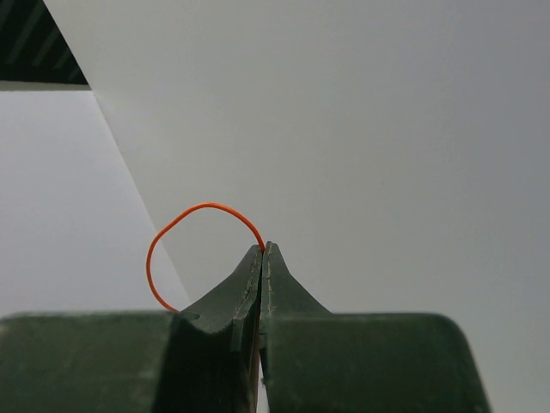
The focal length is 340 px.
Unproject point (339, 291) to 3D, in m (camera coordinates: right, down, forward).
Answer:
(0.103, 0.134, 0.553)

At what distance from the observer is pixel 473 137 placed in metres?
0.371

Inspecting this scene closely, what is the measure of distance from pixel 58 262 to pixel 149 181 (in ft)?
0.739

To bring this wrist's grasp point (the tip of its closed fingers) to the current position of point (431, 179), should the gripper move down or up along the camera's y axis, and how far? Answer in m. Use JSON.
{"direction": "up", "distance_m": 0.055}

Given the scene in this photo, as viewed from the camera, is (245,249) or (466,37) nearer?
(466,37)

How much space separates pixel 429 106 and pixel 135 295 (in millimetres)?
595

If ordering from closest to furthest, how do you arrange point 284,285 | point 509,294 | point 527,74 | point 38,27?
point 284,285 < point 527,74 < point 509,294 < point 38,27

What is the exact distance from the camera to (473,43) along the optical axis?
0.342 m

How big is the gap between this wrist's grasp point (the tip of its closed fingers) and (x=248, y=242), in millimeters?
474

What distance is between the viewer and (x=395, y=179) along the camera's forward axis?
0.437m

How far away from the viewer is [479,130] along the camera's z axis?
367 mm

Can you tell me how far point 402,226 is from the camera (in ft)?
1.511

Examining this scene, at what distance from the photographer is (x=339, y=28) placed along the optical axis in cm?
40.3

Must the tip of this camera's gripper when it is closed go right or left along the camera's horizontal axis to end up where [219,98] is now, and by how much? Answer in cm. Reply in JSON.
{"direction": "left", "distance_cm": 8.5}

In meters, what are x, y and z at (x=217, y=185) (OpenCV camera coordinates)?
(-0.105, -0.042, 0.609)

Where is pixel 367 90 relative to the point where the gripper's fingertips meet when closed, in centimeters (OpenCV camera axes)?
(11.6, -16.3, 26.3)

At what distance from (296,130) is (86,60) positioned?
486 mm

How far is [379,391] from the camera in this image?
0.029 meters

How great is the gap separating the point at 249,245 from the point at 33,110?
47.3 cm

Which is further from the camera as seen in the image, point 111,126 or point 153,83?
point 111,126

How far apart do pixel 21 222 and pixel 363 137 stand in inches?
21.85

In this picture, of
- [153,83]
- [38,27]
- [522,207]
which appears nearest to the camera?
[522,207]

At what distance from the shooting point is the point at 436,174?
0.408 metres

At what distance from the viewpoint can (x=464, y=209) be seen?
40.9 cm

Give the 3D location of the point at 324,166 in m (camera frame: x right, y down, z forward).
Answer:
(0.069, -0.061, 0.489)

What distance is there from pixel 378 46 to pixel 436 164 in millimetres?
153

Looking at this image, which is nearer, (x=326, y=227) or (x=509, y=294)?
(x=509, y=294)
